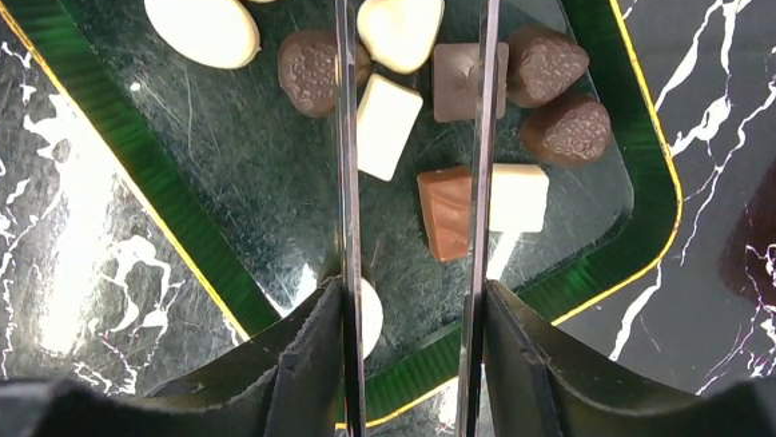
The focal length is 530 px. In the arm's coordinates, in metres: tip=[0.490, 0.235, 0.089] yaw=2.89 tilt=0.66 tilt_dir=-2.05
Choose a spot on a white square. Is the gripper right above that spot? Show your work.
White square: at (390, 107)
Spot straight below the gripper: (383, 228)
Gap right in the picture ≈ 0.002 m
Gap up in the picture ≈ 0.049 m
Picture right, in the arm's axes = (cos(yaw), sin(yaw)) = (cos(2.89), sin(2.89)) = (-0.969, 0.249)
Picture up, in the arm's axes = (-sin(yaw), cos(yaw)) = (-0.249, -0.969)
Move = gap right * picture right + gap up * picture up = 0.002 * (-0.969, 0.249) + 0.049 * (-0.249, -0.969) = (-0.014, -0.047) m
Goal = tip + move = (0.490, 0.235) + (-0.014, -0.047) = (0.476, 0.188) m
Distance to move = sqrt((-0.014)^2 + (-0.047)^2) = 0.049 m
Lined up (within 0.02 m)? 0.049 >= 0.02, so no
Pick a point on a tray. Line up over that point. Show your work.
Tray: at (230, 169)
Spot straight below the gripper: (383, 228)
Gap right in the picture ≈ -0.059 m
Gap up in the picture ≈ 0.026 m
Picture right, in the arm's axes = (cos(yaw), sin(yaw)) = (cos(2.89), sin(2.89)) = (-0.969, 0.249)
Picture up, in the arm's axes = (-sin(yaw), cos(yaw)) = (-0.249, -0.969)
Move = gap right * picture right + gap up * picture up = -0.059 * (-0.969, 0.249) + 0.026 * (-0.249, -0.969) = (0.051, -0.040) m
Goal = tip + move = (0.490, 0.235) + (0.051, -0.040) = (0.541, 0.195) m
Distance to move = sqrt(0.051^2 + (-0.040)^2) = 0.065 m
Lined up already (within 0.02 m)? 0.065 >= 0.02, so no
